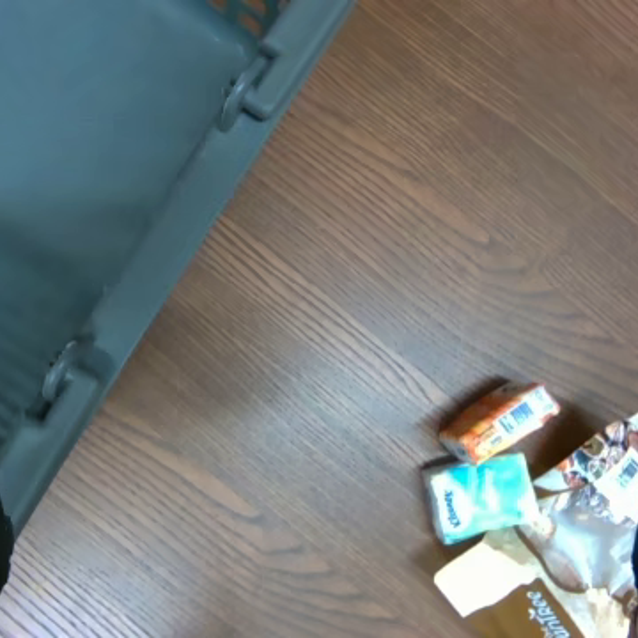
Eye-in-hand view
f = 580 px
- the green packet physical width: 48 mm.
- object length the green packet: 77 mm.
